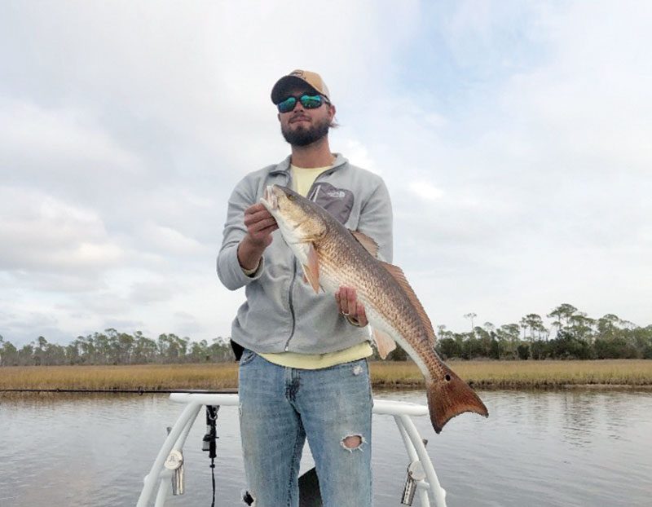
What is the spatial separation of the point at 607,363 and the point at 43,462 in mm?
61540

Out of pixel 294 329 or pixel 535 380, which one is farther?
pixel 535 380

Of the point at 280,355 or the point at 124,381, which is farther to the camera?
the point at 124,381

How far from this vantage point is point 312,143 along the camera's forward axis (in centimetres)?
335

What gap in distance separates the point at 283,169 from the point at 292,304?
34.8 inches

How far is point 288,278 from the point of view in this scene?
307 cm

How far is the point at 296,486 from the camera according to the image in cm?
313

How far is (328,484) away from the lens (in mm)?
2898

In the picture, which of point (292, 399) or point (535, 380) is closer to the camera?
point (292, 399)

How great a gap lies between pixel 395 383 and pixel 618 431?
59.5 ft

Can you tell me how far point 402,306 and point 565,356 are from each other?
8081 centimetres

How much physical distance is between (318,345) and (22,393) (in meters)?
42.2

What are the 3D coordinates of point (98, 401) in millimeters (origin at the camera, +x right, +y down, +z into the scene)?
(-14515, 9426, 34719)

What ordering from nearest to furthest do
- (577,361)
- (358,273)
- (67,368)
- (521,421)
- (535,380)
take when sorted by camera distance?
(358,273) → (521,421) → (535,380) → (67,368) → (577,361)

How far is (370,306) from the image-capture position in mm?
2922

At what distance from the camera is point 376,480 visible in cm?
1590

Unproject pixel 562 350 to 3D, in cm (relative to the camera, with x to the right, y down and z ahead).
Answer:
(3311, 1362, 7619)

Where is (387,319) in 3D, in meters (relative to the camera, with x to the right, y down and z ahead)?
(0.34, 0.36, 2.97)

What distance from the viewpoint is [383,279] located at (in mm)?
3016

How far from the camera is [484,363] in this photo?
63.3m

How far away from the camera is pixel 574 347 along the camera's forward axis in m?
75.2

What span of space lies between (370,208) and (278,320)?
885 millimetres

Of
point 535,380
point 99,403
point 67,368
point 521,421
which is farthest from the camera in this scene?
point 67,368
